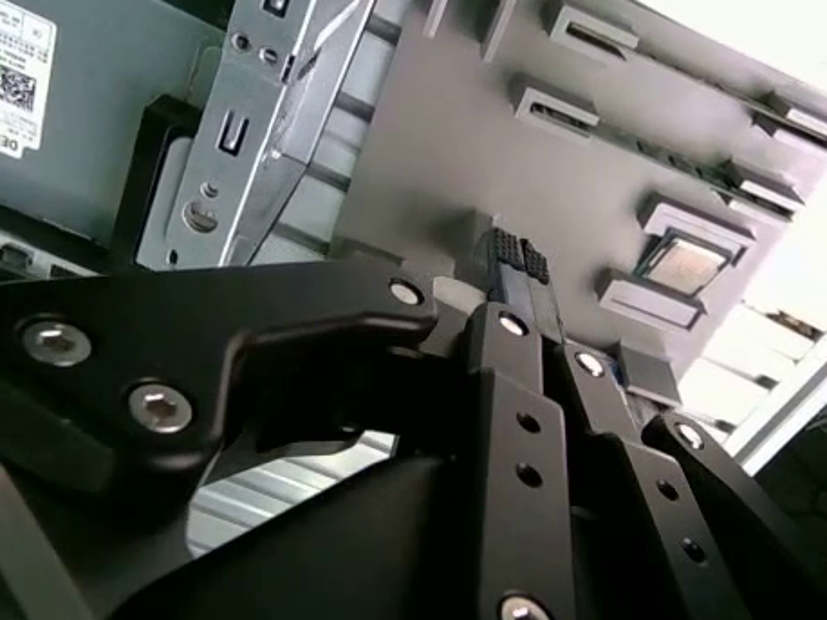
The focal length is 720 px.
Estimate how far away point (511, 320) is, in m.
0.13
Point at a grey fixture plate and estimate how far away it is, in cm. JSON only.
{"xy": [448, 152], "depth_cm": 35.5}
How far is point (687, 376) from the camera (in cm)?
43.0
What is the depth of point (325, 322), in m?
0.10
